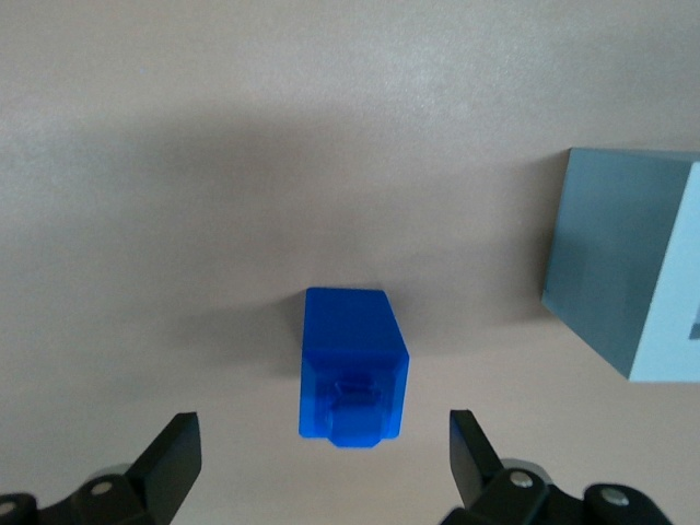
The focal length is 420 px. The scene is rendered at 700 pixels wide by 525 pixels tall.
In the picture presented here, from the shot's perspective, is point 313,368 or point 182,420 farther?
point 313,368

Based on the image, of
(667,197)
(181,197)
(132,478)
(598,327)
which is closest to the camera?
(132,478)

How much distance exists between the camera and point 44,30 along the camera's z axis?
0.189 m

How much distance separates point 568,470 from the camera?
0.963 feet

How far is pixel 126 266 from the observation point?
227 millimetres

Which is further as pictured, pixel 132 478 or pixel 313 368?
pixel 313 368

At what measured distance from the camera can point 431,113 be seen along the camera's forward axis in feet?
0.692

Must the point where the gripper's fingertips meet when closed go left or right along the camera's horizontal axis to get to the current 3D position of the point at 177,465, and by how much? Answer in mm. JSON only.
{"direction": "left", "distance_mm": 42}

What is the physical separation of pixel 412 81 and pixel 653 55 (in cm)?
12.1

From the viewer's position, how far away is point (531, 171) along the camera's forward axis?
22.3 centimetres

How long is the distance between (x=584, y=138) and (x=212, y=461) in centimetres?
29.3

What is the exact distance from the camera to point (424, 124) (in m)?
0.212

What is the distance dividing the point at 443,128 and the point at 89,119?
174 mm

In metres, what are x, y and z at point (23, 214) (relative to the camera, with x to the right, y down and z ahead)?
(-0.171, -0.025, 0.215)

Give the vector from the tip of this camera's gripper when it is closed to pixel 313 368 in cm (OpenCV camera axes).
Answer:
(-0.7, -1.2, 1.3)

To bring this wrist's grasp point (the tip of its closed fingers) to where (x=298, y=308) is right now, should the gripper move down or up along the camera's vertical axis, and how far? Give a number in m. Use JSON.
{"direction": "up", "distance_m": 0.027}

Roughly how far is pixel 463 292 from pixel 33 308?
24.2 centimetres

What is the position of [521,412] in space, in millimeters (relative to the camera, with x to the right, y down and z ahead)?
(109, 98, 274)

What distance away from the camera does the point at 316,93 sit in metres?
0.205

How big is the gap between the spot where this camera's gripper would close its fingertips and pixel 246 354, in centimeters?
10.8

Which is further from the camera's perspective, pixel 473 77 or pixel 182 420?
pixel 473 77

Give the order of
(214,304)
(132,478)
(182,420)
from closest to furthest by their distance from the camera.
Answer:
(132,478) < (182,420) < (214,304)

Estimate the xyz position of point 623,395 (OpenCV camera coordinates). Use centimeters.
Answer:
(17.7, 8.7, 27.5)

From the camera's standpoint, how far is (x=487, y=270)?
9.46 inches

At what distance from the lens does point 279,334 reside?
0.806ft

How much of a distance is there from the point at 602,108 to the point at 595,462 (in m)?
0.236

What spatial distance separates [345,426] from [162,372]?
14.2cm
